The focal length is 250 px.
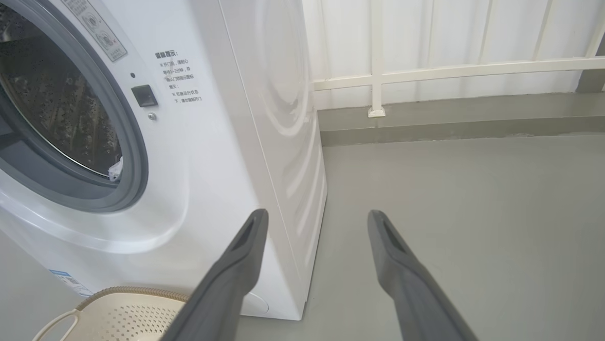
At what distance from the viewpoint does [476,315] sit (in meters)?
0.444

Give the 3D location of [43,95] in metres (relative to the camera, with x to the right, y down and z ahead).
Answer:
(-0.479, -0.139, 0.471)

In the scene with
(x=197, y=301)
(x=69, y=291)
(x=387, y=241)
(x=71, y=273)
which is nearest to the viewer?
(x=197, y=301)

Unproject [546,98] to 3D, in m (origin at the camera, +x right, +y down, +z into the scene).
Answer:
(1.053, -0.314, 1.058)

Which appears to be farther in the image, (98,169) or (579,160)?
(579,160)

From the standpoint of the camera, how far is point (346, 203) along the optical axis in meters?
0.806

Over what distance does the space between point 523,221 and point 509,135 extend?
51.1cm

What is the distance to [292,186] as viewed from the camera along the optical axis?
46.5cm

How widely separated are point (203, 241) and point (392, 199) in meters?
0.592

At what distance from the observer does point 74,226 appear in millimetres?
461

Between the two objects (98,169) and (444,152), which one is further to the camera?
(444,152)

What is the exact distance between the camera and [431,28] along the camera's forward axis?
1010mm

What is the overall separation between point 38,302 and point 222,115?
2.883 ft

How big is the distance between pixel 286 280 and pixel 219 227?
0.489ft

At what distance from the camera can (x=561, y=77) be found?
1049 millimetres

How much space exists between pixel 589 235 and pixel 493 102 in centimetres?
73.7

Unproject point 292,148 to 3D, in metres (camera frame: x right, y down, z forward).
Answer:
(-0.021, -0.041, 0.474)

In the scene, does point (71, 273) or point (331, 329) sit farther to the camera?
point (71, 273)

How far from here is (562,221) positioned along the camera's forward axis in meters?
0.589

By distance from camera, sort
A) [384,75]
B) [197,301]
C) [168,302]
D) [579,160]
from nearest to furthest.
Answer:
[197,301], [168,302], [579,160], [384,75]

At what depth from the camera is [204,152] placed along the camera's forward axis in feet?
0.956

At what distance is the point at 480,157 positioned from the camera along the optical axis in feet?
2.931
